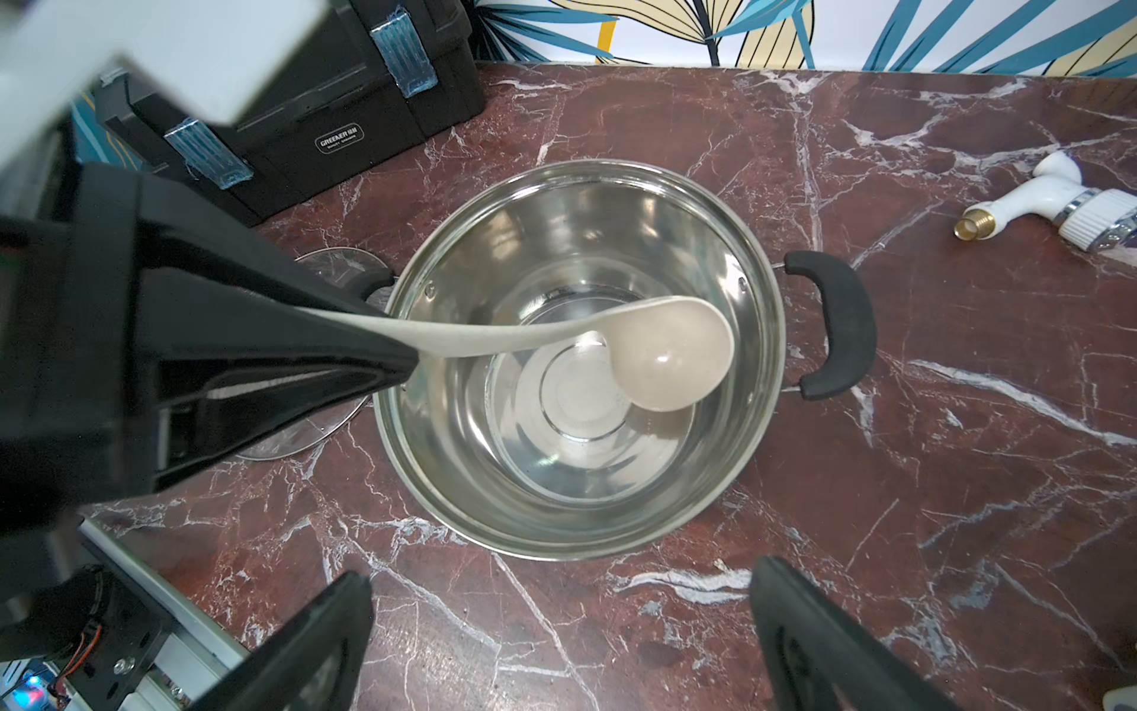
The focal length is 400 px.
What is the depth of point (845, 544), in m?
0.273
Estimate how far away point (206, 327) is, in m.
0.091
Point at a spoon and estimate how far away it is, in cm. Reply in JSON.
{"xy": [669, 336], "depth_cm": 27.3}
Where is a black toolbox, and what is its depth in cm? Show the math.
Position in the image: (333, 117)
Endpoints: (149, 163), (470, 49)
Size in pixels = sqrt((470 - 149)**2 + (163 - 49)**2) = 341 px
Physical size ~ 39.2 cm
Distance = focal length * physical size / size in pixels = 400 * 39.2 / 341 = 46.0 cm
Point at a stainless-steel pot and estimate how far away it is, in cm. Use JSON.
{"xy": [554, 472], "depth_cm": 33.2}
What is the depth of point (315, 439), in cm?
39.7
